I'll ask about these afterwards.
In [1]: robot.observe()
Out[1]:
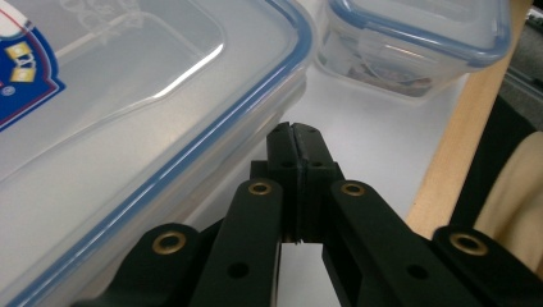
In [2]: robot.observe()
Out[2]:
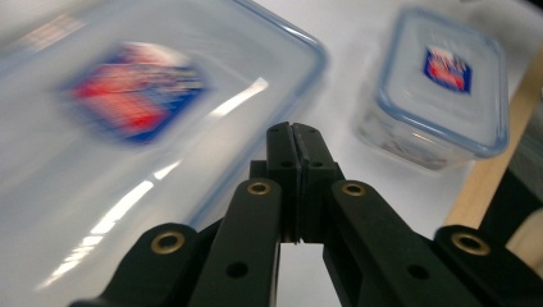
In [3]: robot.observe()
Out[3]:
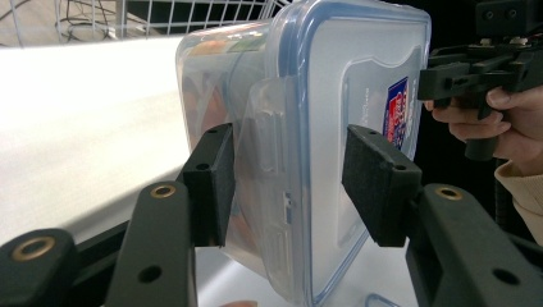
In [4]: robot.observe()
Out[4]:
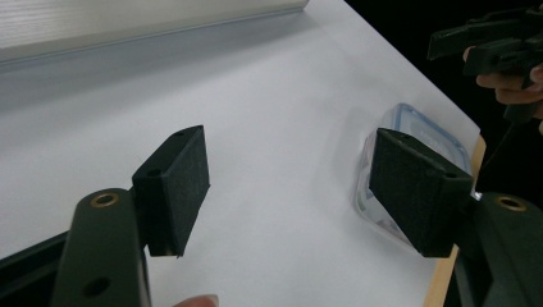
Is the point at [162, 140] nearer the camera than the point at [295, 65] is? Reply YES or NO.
YES
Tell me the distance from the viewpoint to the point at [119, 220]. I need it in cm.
Looks like 6.3 cm.
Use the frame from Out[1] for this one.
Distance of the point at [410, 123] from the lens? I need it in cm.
I'd estimate 17.1 cm.
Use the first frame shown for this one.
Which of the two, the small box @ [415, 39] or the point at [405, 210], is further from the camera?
The point at [405, 210] lies farther out.
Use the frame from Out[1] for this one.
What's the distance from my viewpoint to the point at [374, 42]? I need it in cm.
13.3 cm.
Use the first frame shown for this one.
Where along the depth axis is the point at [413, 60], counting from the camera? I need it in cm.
13.8 cm.
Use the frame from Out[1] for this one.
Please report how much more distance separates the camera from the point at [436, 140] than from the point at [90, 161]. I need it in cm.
Depth difference is 5.1 cm.
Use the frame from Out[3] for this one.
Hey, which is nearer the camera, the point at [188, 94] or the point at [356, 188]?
Should be the point at [356, 188].
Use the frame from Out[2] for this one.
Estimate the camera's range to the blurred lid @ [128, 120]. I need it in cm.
The depth is 19.9 cm.
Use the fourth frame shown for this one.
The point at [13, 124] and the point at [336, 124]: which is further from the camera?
The point at [336, 124] is the farther one.
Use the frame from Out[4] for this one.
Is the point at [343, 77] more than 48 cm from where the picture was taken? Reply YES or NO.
NO
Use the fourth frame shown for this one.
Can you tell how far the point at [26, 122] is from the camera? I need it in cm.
16.4 cm from the camera.
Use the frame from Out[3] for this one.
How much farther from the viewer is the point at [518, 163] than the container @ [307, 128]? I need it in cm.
18.2 cm.
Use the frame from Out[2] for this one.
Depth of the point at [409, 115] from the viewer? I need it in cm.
About 17.8 cm.
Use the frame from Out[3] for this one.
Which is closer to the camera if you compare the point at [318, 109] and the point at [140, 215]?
The nearer one is the point at [140, 215].
